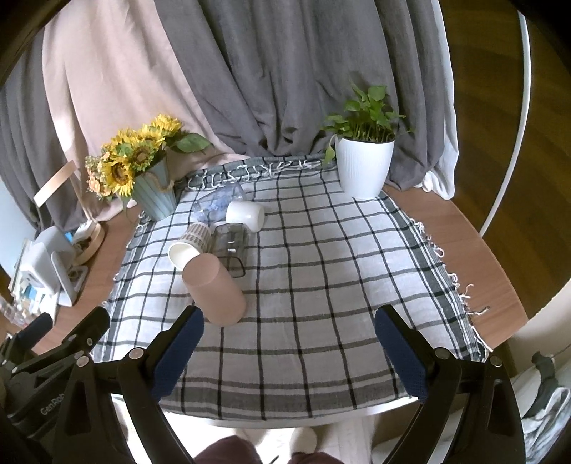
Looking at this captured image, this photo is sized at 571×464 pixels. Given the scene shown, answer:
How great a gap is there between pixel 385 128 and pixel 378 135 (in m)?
0.033

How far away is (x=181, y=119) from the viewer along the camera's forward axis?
1.603 feet

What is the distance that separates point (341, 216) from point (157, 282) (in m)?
0.429

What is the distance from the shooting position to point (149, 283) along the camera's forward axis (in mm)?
403

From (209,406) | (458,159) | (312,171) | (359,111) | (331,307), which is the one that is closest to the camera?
(209,406)

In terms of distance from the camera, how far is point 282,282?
0.379 meters

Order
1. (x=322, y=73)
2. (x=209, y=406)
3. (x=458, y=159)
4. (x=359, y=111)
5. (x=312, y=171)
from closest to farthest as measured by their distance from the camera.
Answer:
(x=209, y=406)
(x=359, y=111)
(x=458, y=159)
(x=322, y=73)
(x=312, y=171)

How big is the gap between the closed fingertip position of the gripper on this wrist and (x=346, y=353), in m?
0.209

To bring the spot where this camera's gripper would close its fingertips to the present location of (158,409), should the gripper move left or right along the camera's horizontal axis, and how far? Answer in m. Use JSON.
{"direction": "left", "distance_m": 0.040}

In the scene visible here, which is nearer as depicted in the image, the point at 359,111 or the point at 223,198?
the point at 359,111

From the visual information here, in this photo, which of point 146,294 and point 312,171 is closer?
point 146,294

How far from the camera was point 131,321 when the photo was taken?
33.9 cm

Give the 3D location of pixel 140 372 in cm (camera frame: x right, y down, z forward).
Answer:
(-5.4, 4.6, 5.6)

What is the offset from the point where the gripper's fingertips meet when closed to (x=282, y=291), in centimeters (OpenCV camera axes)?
(-1.1, 4.2, 23.7)

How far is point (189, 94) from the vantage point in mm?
493

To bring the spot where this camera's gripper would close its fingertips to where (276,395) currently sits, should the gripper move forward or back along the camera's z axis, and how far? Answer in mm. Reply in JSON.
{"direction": "forward", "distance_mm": 119}

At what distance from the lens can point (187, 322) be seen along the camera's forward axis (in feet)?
0.296

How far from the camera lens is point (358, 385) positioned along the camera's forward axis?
0.245 m

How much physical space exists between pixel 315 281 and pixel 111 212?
2.617ft

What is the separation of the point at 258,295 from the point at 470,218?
1.844 feet

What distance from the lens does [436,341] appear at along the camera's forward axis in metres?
0.262

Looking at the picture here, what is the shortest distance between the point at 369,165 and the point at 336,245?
0.198 meters

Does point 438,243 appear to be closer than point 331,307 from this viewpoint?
No

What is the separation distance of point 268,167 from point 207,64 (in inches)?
14.16

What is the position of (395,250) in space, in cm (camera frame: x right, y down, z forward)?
(21.2, 1.0, 40.0)

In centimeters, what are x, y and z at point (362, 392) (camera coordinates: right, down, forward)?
(10.0, 19.9, 23.7)

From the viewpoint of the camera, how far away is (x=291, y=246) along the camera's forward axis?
1.434 feet
